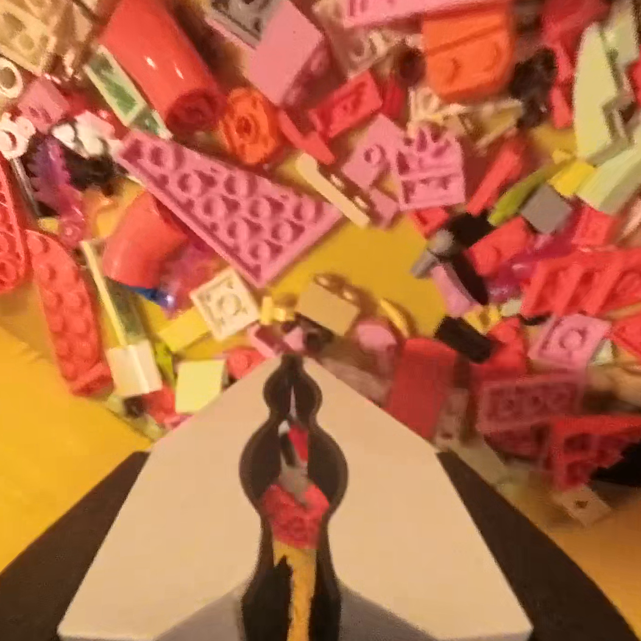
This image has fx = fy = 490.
Input: Looking at this photo, what's the depth of the spot at column 183, row 596 (centimetres)?
Output: roughly 6.2 centimetres
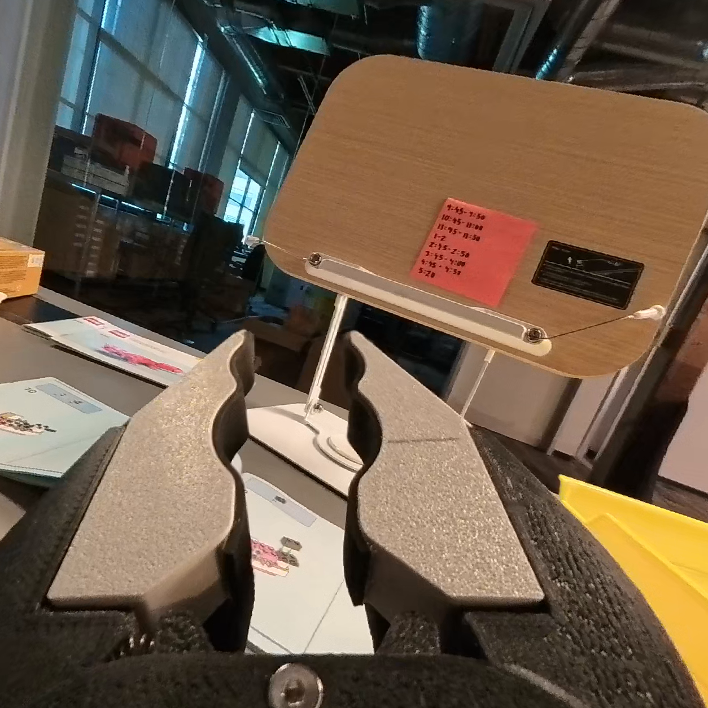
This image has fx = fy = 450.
Input: Looking at this photo, what's the depth of the spot at column 673, row 558 (centimetres)?
Output: roughly 26.7 centimetres
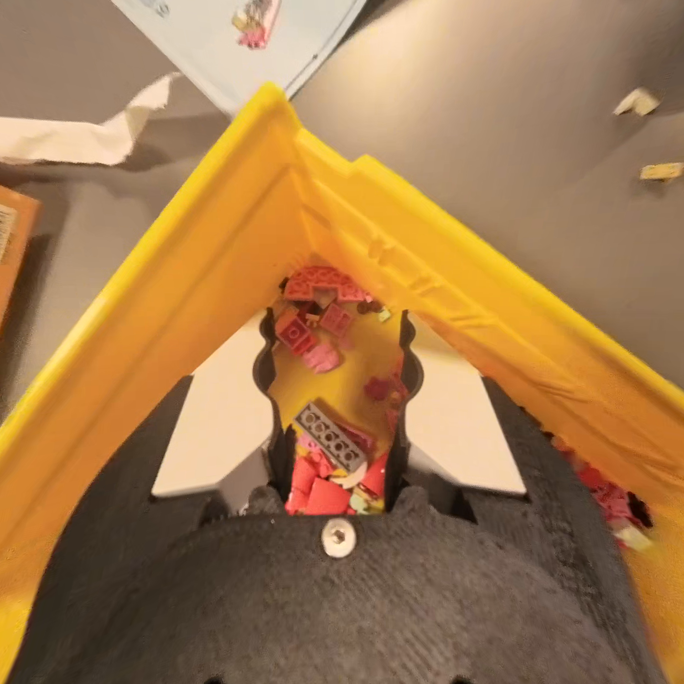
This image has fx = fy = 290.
Input: Looking at this photo, what's the depth of the spot at column 31, row 145 (centimetres)?
Output: roughly 17.4 centimetres
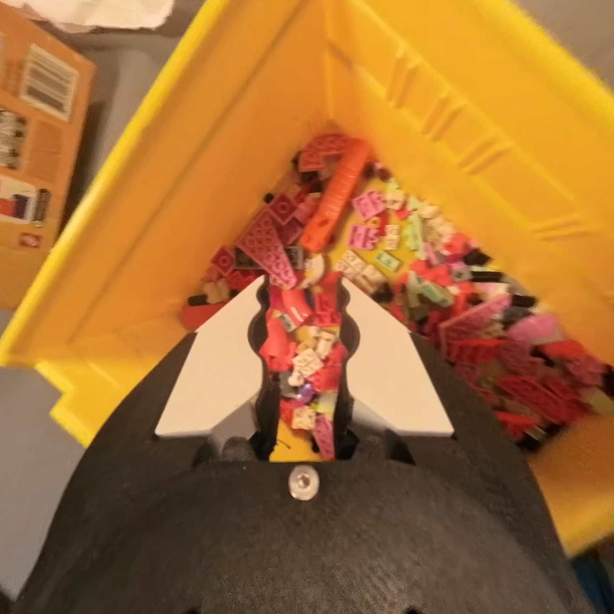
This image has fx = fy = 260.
Input: Looking at this photo, what's the depth of the spot at column 249, row 395 (centimetres)?
Output: roughly 7.1 centimetres
